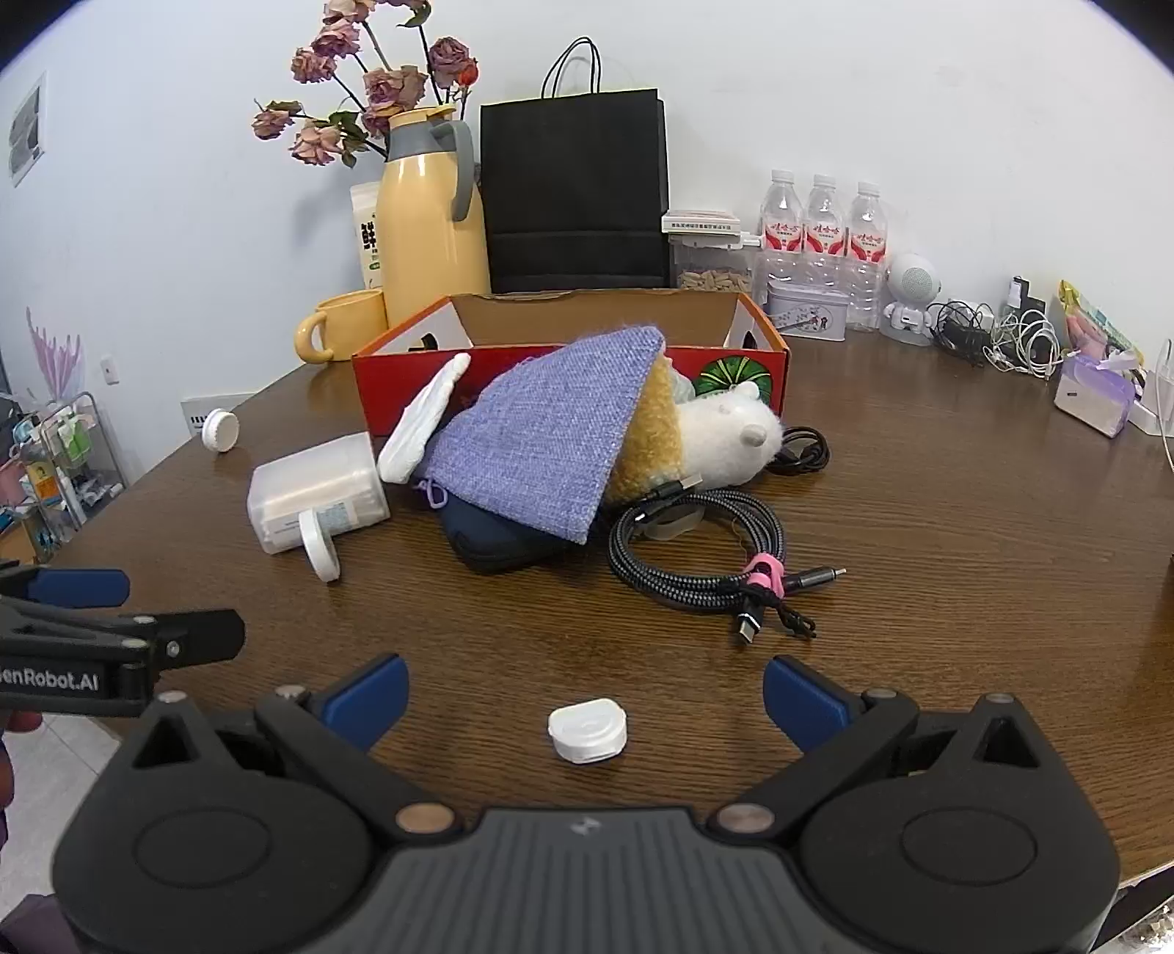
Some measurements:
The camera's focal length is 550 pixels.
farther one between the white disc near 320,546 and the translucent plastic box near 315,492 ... translucent plastic box
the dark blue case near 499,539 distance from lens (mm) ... 263
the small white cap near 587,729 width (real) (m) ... 0.027
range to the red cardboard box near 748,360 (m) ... 0.354
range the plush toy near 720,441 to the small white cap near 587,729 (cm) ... 17.5
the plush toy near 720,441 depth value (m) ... 0.290
